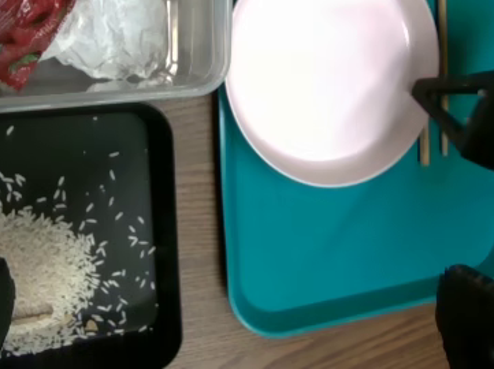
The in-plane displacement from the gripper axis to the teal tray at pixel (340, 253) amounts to 9.8cm to the right and 19.8cm down.
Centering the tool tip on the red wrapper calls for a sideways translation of 11.8cm to the left.
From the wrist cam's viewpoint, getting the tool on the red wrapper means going up.
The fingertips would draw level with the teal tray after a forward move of 22.7cm.
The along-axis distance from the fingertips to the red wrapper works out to 16.6cm.
